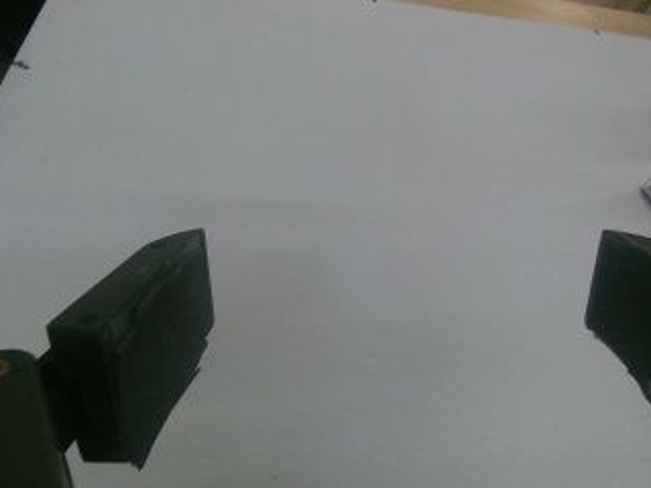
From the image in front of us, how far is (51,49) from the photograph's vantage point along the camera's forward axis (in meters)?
0.237

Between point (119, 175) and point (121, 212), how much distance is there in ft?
0.068

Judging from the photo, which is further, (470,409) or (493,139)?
(493,139)

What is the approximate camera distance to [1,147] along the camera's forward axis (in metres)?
0.196

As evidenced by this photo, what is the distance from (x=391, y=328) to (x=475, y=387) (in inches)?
1.50

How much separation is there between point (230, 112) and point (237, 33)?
74mm

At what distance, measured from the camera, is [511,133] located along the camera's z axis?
0.850 feet

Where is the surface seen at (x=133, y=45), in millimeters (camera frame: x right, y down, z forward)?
(-106, -109, 250)

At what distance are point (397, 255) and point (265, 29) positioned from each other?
0.179 metres

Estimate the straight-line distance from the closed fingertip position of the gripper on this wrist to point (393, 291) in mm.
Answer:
71

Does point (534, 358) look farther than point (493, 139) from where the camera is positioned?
No

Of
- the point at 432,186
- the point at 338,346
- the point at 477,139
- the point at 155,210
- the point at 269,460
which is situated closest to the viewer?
the point at 269,460

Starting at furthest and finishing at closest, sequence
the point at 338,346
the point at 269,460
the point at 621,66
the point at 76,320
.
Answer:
the point at 621,66 → the point at 338,346 → the point at 269,460 → the point at 76,320

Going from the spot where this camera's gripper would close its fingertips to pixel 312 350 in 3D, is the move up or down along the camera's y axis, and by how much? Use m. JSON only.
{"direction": "down", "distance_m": 0.032}

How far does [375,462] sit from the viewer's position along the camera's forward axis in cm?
14.3

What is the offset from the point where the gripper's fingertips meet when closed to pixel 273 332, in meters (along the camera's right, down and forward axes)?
(-0.036, 0.025, 0.051)

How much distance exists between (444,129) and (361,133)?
5.2 centimetres

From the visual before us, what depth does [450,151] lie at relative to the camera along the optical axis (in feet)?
0.787

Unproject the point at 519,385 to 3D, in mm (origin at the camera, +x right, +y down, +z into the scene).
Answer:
(75, 55, 166)

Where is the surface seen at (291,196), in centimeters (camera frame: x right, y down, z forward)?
(-1.5, -2.2, 20.3)

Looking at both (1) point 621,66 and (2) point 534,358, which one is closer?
(2) point 534,358

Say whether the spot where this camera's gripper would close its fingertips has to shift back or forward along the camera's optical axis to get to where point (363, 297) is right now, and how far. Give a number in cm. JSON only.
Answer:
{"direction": "forward", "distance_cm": 6.6}

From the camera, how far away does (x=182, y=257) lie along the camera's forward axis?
0.083 metres

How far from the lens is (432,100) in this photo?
265 mm

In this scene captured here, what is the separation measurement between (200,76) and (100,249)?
11.8cm

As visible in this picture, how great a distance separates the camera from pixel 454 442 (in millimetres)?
150

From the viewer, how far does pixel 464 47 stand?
310 mm
